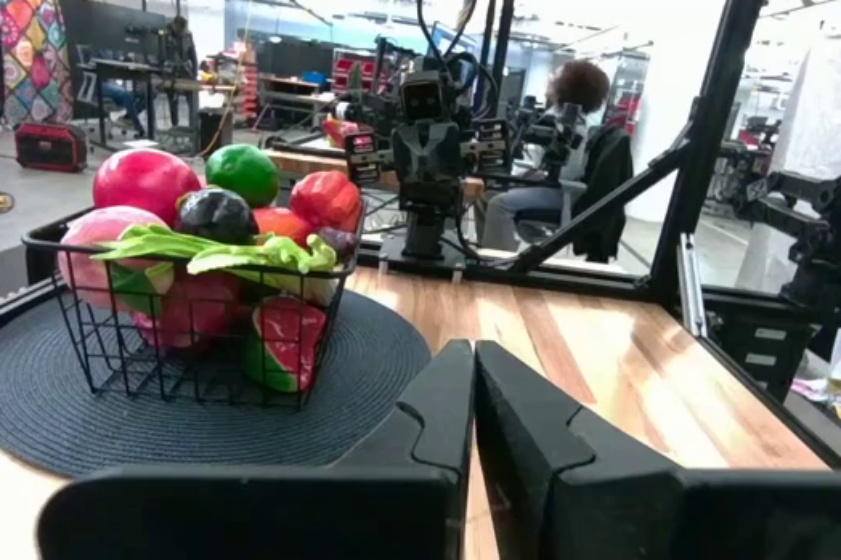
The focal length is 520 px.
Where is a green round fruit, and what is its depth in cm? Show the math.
Position in the image: (243, 172)
Opposite edges: (213, 154), (277, 190)
Size in the image = sqrt((277 - 213)**2 + (190 - 154)**2) = 73 px
Real size ~ 6.7 cm
Depth = focal length * real size / size in the image = 520 * 6.7 / 73 = 47.7 cm
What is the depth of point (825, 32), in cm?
272.7
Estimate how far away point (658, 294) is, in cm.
76.2
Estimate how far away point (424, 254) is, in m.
0.758
